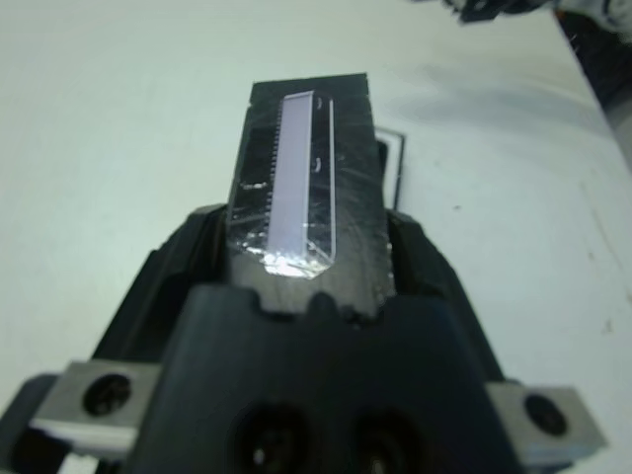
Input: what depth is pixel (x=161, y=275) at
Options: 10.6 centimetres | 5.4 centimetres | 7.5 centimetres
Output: 7.5 centimetres
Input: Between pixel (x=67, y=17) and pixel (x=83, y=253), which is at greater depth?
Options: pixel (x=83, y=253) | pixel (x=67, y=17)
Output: pixel (x=67, y=17)
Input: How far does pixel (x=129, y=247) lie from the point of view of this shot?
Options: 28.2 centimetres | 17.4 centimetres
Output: 17.4 centimetres
